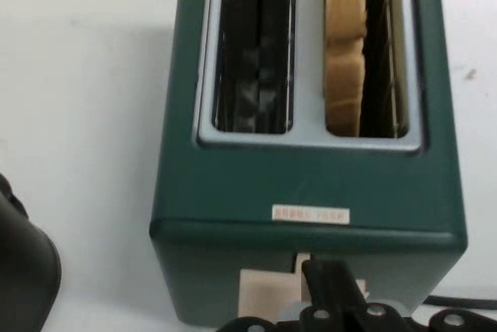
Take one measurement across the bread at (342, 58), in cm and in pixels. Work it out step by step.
Actual size ≈ 1.6 cm
Endpoints: (323, 58), (364, 58)
Size in pixels = 364 - 323 = 41 px
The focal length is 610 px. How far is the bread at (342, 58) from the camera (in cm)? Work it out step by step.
Distance = focal length × actual size / size in pixels = 610 × 1.6 / 41 = 23.8 cm
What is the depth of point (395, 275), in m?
0.263
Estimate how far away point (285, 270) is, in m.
0.261
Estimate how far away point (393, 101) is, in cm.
28.0
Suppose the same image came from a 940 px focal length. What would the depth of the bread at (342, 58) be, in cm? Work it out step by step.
Distance = focal length × actual size / size in pixels = 940 × 1.6 / 41 = 36.7 cm
